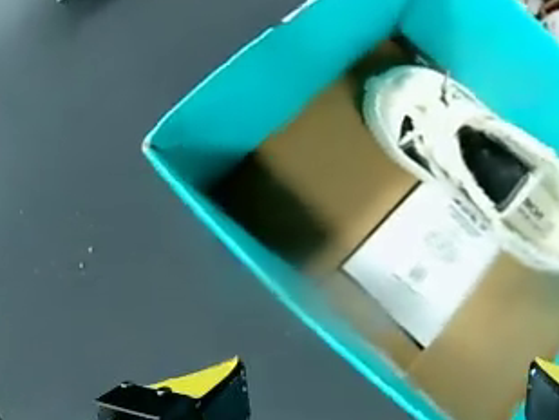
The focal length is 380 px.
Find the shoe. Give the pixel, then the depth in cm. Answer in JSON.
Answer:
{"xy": [483, 162], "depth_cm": 27.5}

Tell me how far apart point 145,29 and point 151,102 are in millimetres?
108

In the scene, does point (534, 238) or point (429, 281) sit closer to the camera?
point (534, 238)

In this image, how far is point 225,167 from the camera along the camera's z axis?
346 mm

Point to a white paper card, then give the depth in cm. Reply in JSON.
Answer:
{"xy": [426, 261], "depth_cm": 34.3}

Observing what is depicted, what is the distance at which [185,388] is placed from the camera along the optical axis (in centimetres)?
9.5

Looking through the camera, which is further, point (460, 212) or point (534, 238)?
point (460, 212)

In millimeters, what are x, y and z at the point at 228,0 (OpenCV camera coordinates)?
(-78, -252, 419)

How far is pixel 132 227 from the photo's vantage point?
36.7 cm

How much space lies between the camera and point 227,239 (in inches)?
8.11

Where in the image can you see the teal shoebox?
(261, 250)

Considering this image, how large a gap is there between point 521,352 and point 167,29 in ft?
1.773

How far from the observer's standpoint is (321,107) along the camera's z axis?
0.375 m

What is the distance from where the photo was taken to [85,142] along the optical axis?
0.391 metres

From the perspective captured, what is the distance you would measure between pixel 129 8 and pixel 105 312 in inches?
14.31

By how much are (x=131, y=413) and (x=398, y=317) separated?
0.303 m

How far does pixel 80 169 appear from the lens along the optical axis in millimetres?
384

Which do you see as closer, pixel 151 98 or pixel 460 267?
pixel 460 267

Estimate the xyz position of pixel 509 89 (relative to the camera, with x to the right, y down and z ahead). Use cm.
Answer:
(20.7, -11.9, 30.0)

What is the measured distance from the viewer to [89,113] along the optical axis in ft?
1.307
